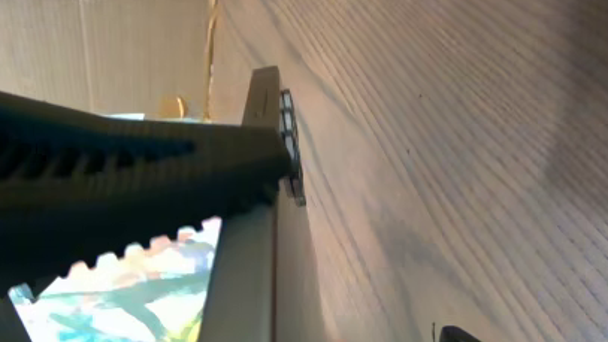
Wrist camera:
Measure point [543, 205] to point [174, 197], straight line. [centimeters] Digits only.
15.4

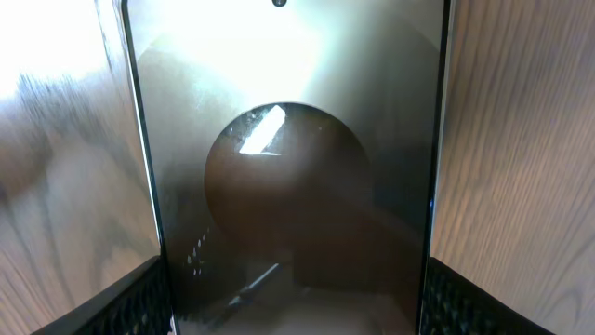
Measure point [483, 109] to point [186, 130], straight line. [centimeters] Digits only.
22.7

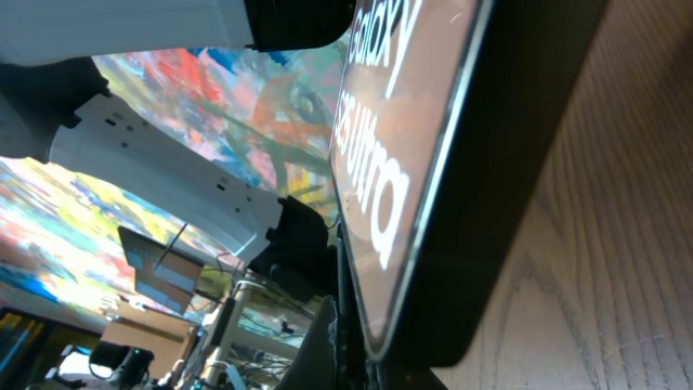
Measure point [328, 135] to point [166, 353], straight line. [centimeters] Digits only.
328.3

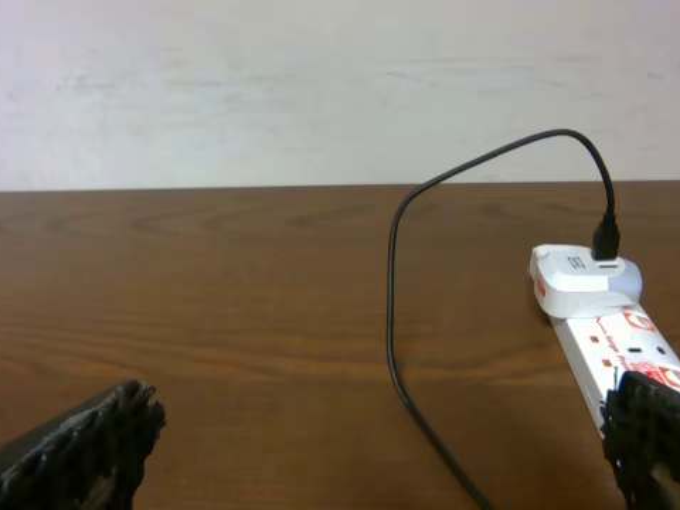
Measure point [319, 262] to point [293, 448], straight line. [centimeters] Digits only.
20.7

